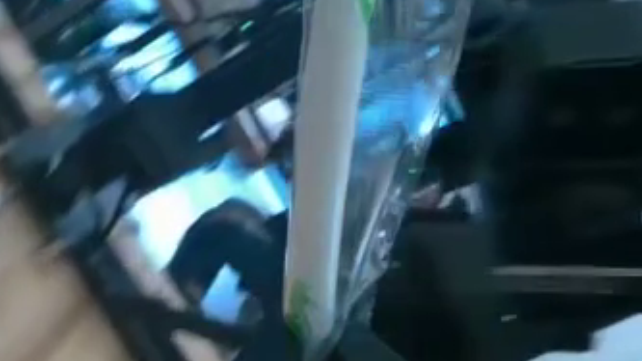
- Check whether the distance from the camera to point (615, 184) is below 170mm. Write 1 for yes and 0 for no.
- 0
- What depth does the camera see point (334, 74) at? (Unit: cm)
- Approximately 9.1cm.
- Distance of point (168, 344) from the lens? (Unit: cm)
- It's about 68.3cm away.
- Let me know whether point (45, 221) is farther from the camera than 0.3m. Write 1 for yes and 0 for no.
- 1
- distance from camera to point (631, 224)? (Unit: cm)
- Somewhere near 22.6cm.
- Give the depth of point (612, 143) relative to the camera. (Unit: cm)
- Maybe 22.4cm.
